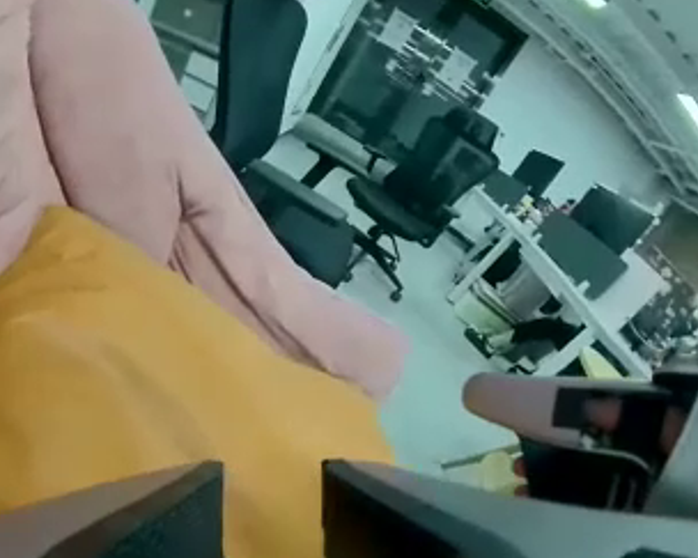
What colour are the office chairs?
The office chairs are black.
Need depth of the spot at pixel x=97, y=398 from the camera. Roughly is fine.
The spot at pixel x=97, y=398 sits about 0.15 m away.
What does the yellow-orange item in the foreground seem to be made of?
It seems to be made of a soft, smooth fabric.
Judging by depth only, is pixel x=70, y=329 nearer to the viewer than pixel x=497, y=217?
Yes
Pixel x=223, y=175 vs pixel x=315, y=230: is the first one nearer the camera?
Yes
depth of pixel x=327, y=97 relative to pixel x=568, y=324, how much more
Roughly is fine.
By about 1.91 m.
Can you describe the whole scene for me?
This is a tilted view of an office with black swivel chairs, desks and dark monitors under a white ceiling. Soft pink and yellow-orange fabric fills much of the left side, and gripper parts show along the bottom edge.
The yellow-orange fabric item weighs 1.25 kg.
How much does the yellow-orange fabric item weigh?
It weighs 1.25 kg.
